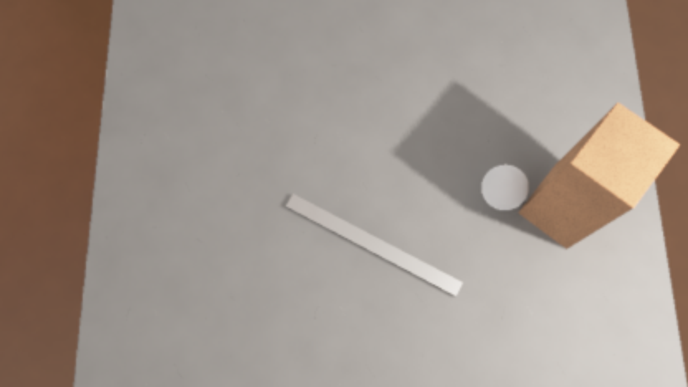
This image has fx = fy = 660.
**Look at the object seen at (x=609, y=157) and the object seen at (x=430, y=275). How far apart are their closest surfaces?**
12 cm

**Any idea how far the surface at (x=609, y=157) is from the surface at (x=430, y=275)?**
25 cm

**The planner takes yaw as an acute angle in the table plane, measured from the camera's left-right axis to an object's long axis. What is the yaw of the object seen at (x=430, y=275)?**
28°

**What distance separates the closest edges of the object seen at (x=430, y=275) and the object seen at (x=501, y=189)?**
10 cm

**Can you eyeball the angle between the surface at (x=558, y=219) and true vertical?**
0°

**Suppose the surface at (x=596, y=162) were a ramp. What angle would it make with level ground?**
0°

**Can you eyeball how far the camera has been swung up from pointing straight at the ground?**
18°

